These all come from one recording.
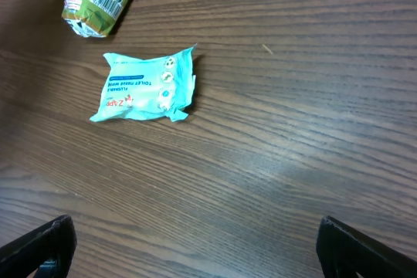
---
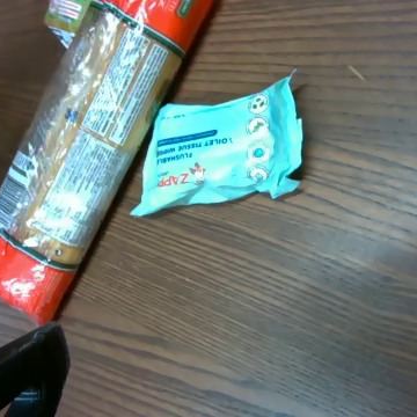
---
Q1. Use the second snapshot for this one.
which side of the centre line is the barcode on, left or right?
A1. left

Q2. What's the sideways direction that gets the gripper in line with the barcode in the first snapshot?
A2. left

